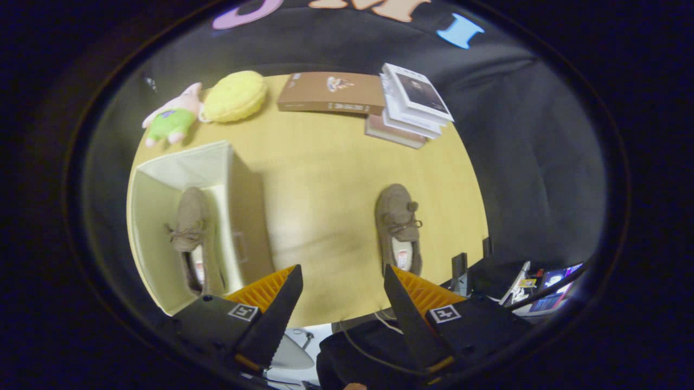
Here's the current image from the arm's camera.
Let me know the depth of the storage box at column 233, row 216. I'd estimate 17.1 centimetres.
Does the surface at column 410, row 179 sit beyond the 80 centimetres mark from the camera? no
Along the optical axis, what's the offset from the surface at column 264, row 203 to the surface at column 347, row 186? That's about 5.9 centimetres.
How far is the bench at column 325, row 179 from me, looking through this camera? Looks like 37.0 centimetres.
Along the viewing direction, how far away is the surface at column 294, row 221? I'd estimate 32.8 centimetres.
